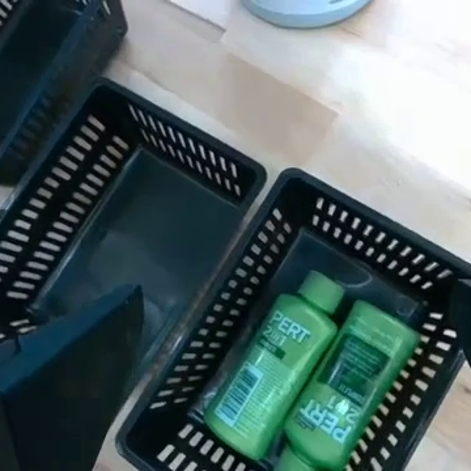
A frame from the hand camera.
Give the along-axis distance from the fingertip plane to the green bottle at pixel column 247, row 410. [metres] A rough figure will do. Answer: 0.07m
